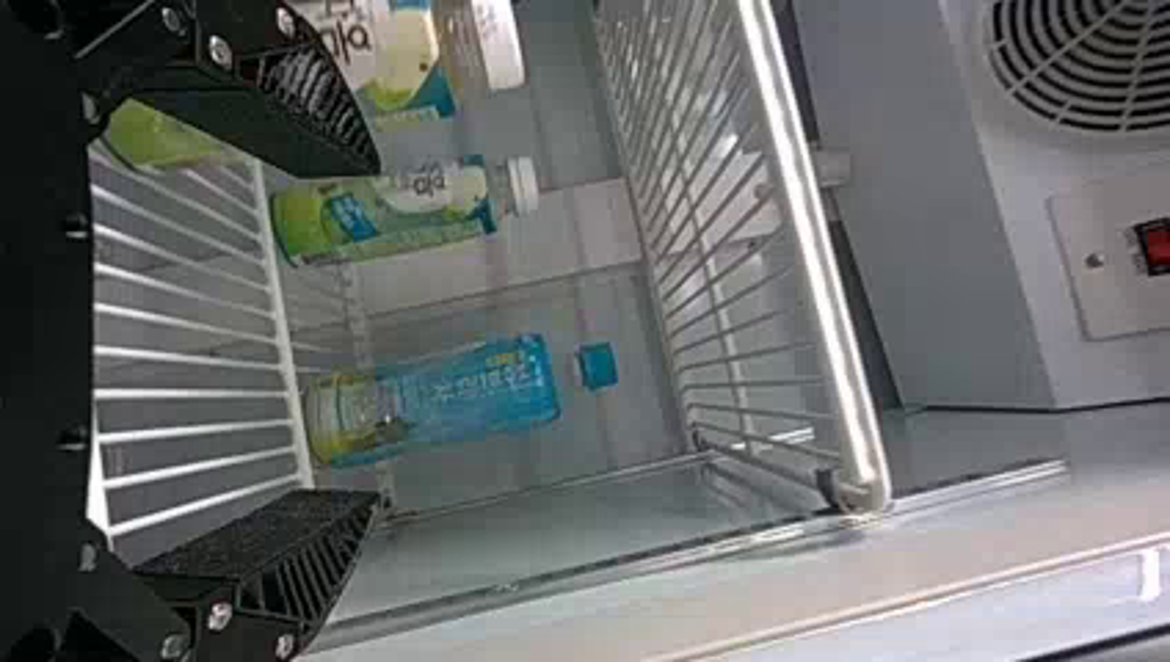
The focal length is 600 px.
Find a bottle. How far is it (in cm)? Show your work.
Pixel: (423, 208)
Opposite edges: (274, 233), (537, 187)
Size in pixels = √((537 − 274)² + (233 − 187)²) = 267 px
Physical size ≈ 17.7 cm
Depth = focal length × physical size ÷ size in pixels = 600 × 17.7 ÷ 267 = 39.8 cm
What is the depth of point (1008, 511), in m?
0.229
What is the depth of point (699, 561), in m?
0.249
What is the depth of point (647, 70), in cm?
44.7
